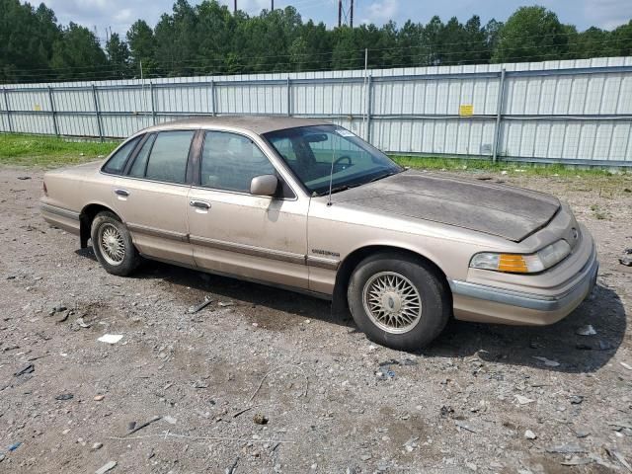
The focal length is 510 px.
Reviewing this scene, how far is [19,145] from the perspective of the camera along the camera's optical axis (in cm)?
1902

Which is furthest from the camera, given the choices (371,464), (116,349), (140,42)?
(140,42)

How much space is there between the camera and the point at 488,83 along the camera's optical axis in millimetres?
13297

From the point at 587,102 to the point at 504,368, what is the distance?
36.4 ft

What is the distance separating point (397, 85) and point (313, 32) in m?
47.2

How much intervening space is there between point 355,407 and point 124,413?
1419 millimetres

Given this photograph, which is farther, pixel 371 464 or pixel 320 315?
pixel 320 315

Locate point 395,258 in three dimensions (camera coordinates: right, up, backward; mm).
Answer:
(559, -149, -3570)

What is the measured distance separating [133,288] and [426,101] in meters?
11.3

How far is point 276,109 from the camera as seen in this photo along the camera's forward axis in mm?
16953

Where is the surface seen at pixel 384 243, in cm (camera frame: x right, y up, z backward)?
(48, -4, -355)

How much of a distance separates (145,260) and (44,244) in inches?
87.0

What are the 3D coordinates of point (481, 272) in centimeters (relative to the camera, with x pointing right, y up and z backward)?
(106, -23, -326)

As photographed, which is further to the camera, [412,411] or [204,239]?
[204,239]

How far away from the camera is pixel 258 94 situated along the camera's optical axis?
17.2m

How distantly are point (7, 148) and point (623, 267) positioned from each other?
1971 centimetres

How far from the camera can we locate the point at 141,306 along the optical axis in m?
4.74

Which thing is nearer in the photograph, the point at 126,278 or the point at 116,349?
the point at 116,349

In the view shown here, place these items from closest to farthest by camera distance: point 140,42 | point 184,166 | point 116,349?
point 116,349 → point 184,166 → point 140,42

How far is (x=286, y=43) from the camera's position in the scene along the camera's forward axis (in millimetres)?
57250

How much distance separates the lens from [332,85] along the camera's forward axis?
613 inches

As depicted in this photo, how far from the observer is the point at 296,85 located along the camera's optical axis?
53.3 feet

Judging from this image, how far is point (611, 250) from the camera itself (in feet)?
19.7
